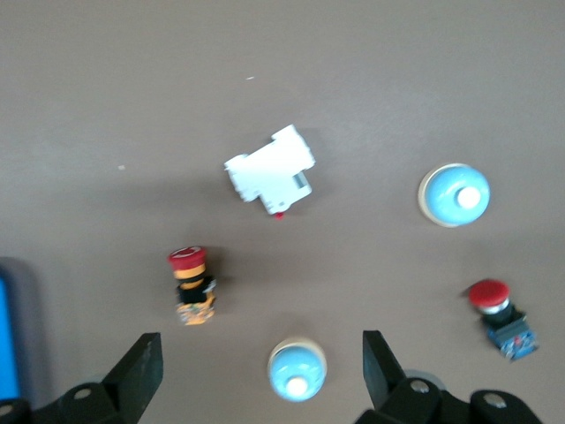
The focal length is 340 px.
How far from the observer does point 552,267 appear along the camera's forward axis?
0.361 metres

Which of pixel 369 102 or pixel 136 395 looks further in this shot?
pixel 369 102

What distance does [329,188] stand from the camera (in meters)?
0.360

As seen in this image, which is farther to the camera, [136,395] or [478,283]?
[478,283]

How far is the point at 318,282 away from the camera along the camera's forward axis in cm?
37.5

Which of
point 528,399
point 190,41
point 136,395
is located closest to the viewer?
point 136,395

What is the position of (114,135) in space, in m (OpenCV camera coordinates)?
(-0.181, -0.083, 0.361)

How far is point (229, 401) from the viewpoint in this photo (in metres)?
0.401

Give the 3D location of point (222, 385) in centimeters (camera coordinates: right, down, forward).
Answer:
(-7.2, 20.2, 39.8)

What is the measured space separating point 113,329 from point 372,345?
359 mm

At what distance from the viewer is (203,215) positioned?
14.55 inches

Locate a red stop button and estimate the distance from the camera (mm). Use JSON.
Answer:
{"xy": [499, 313], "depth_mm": 341}

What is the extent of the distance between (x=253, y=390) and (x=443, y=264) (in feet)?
0.850

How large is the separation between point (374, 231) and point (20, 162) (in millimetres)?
392

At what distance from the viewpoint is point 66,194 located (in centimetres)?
37.2

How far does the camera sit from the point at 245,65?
1.132ft

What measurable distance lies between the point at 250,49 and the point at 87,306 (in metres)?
0.337

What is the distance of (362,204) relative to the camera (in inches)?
14.21
